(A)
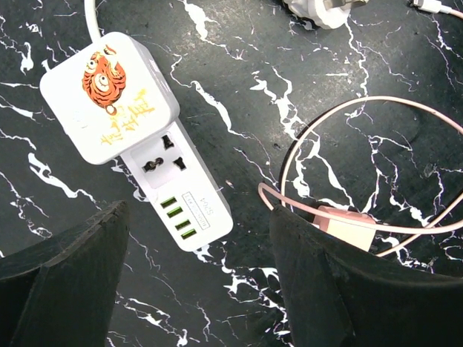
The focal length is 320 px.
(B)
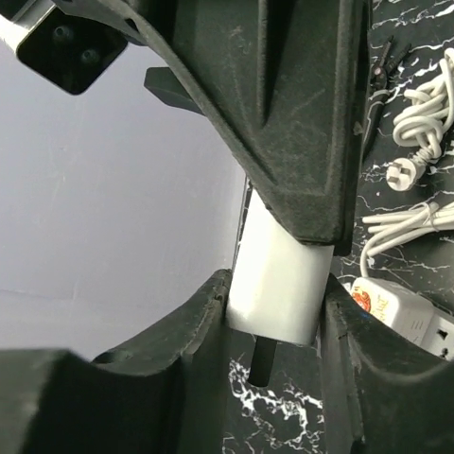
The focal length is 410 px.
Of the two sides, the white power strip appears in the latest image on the right.
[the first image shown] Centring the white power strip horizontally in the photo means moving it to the right.
